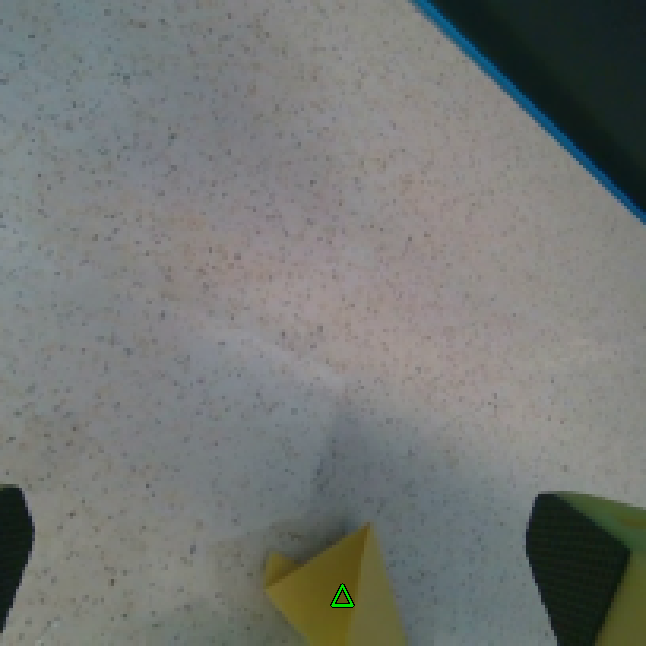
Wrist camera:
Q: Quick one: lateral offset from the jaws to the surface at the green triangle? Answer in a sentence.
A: It comes to 33 millimeters right.
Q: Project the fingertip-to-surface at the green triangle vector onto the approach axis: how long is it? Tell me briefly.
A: Estimated 108 millimeters.
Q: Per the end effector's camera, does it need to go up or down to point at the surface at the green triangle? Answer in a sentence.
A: Camera frame says down.
